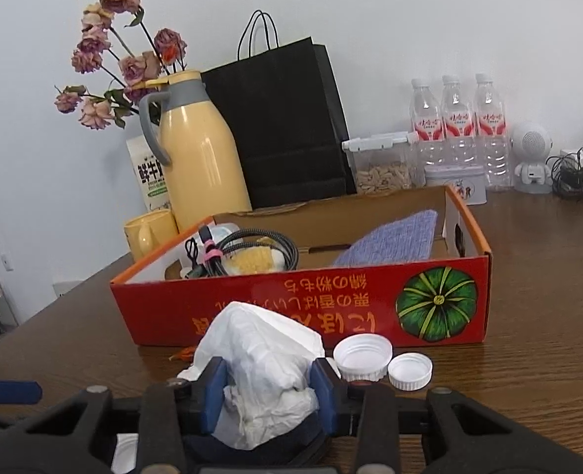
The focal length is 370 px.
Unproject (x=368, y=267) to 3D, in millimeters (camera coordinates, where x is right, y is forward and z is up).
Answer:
(52, 244, -20)

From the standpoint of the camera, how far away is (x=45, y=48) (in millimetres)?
907

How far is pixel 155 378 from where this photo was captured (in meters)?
0.28

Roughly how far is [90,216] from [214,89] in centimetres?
65.2

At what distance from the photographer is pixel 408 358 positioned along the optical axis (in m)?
0.23

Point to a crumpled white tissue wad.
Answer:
(264, 363)

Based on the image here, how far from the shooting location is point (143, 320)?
1.063 ft

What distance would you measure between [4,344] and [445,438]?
598 millimetres

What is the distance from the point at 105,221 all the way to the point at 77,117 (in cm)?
34.7

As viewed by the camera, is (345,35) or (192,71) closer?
(192,71)

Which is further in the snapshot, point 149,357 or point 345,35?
point 345,35

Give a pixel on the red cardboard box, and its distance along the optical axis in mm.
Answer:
(304, 303), 267 mm

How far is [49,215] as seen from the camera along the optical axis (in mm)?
1137

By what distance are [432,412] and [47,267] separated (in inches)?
60.86

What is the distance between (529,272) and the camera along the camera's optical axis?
1.056 feet

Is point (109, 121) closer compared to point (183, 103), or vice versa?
point (183, 103)

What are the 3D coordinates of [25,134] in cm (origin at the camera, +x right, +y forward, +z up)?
(-95.7, 105.3, 40.9)

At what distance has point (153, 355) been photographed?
0.32 m

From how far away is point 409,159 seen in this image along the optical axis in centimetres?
60.2
